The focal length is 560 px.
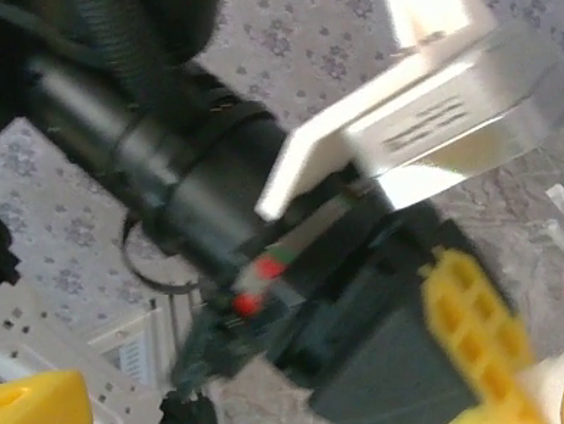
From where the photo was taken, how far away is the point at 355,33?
704 mm

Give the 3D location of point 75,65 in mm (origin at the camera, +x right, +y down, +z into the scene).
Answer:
(-66, -47, 182)

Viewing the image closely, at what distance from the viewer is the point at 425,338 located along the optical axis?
5.74 inches

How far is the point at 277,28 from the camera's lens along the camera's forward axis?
0.68 m

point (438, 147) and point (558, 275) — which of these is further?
point (558, 275)

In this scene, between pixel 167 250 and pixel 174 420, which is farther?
pixel 174 420

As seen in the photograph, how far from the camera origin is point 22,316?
435mm

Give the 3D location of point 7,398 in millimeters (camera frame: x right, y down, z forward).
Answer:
(-39, 27, 84)

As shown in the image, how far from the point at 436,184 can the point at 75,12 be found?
10.4 cm

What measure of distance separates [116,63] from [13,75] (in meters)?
0.06

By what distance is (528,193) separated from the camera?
739 mm

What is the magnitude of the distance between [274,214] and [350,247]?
0.02 meters

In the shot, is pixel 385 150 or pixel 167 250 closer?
pixel 385 150

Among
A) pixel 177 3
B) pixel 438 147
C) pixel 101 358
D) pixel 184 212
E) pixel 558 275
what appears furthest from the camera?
pixel 558 275

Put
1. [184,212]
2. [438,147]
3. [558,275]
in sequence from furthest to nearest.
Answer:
[558,275]
[184,212]
[438,147]

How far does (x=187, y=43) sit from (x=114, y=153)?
43 mm

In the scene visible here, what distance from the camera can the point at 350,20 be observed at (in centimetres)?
69.4

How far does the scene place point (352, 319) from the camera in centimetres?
16.0

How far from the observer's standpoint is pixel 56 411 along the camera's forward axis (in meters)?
0.09

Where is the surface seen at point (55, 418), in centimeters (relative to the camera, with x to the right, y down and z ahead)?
(-3.4, 3.1, 8.7)

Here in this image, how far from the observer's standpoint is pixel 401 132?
0.12m

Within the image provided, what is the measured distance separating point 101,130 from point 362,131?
94mm

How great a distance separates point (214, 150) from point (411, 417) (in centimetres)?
9.7
